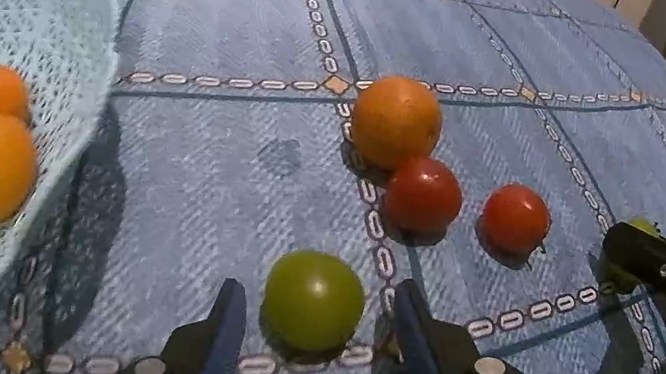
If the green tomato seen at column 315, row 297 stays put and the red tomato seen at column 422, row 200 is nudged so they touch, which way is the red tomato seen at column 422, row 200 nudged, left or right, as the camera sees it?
left
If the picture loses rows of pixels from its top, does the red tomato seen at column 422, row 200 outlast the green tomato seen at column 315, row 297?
no
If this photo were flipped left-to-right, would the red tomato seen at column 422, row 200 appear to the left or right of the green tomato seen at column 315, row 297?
left
